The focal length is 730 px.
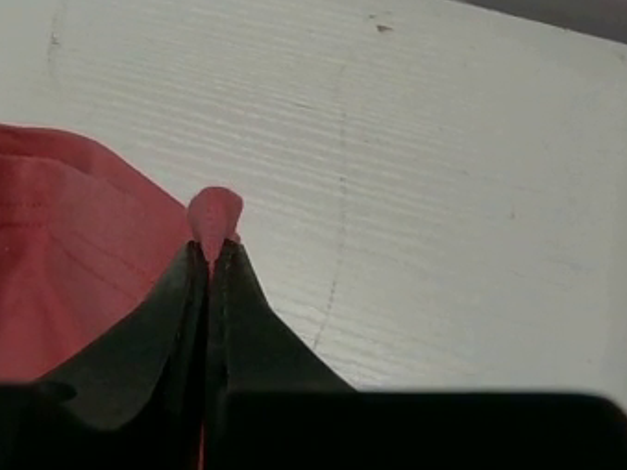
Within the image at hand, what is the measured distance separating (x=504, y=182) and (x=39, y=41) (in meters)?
0.190

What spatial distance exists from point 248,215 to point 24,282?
8.3cm

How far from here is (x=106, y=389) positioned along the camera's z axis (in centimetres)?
7.5

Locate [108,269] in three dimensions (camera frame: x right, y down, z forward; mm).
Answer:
(-71, 12, 246)

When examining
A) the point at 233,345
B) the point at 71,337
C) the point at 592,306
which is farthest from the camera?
the point at 592,306

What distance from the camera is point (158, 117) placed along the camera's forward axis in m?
0.273

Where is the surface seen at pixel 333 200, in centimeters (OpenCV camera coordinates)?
(0.7, -1.3, 27.0)

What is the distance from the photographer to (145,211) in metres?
0.257

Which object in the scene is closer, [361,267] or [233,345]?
[233,345]

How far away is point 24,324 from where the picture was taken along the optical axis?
244 mm

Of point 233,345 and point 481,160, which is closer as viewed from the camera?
point 233,345

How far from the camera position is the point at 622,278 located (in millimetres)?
271

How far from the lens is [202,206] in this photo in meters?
0.259

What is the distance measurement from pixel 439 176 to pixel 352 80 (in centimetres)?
5.1

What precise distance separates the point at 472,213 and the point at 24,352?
0.166m

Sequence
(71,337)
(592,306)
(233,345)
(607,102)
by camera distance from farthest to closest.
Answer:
1. (607,102)
2. (592,306)
3. (71,337)
4. (233,345)

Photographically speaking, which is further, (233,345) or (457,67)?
(457,67)

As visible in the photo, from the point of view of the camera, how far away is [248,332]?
0.317 ft

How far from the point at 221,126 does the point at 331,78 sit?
4.8cm

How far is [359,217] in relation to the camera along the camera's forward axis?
269 mm

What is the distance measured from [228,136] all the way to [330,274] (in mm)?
65

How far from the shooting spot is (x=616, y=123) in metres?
0.289

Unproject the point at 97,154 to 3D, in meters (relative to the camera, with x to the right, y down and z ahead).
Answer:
(-0.082, -0.030, 0.266)
